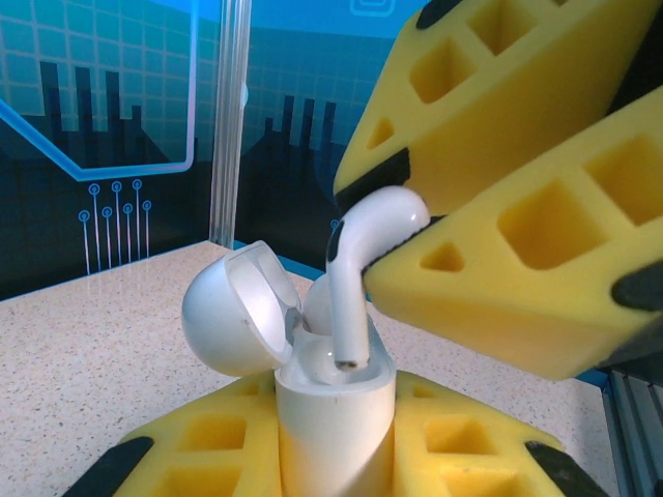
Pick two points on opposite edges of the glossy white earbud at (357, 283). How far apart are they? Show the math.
Actual size ≈ 2.8 cm
Endpoints: (332, 339), (400, 187)
Size in pixels = √((400 − 332)² + (339 − 187)²) = 167 px
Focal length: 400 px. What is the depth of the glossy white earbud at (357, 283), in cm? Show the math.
Depth = focal length × actual size / size in pixels = 400 × 2.8 / 167 = 6.7 cm
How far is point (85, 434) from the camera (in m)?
0.346
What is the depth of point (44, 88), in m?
0.512
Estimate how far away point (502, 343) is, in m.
0.060
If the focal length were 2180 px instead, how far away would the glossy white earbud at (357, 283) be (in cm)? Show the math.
Depth = focal length × actual size / size in pixels = 2180 × 2.8 / 167 = 36.6 cm
